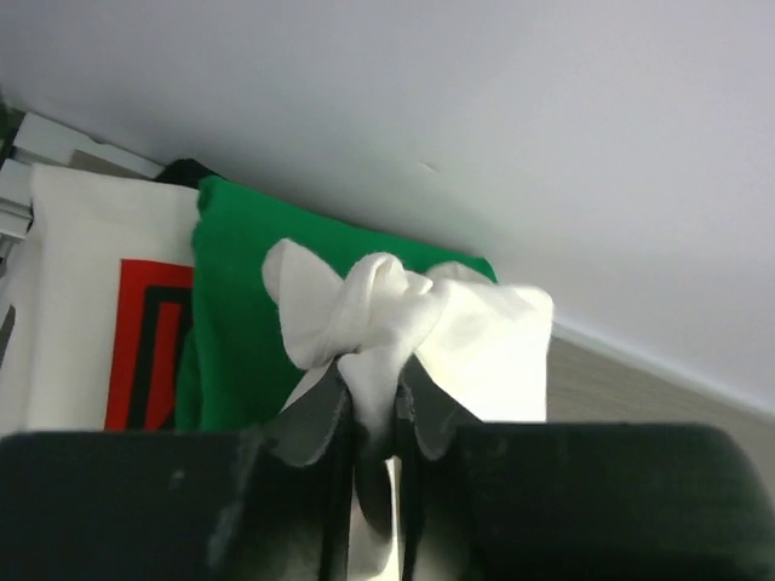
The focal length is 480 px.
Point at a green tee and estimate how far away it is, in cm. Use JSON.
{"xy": [236, 327], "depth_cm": 21.0}
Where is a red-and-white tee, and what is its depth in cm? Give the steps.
Position in the image: (86, 304)
Edge pixels: (11, 299), (190, 319)
Size in pixels = sqrt((190 - 11)**2 + (319 - 299)**2) = 180 px
Physical size ~ 7.5 cm
Distance = focal length * physical size / size in pixels = 480 * 7.5 / 180 = 20.0 cm
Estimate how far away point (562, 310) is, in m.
0.437
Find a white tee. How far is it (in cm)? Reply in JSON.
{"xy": [484, 333], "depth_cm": 22.8}
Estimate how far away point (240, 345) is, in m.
0.210
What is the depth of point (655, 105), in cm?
17.9
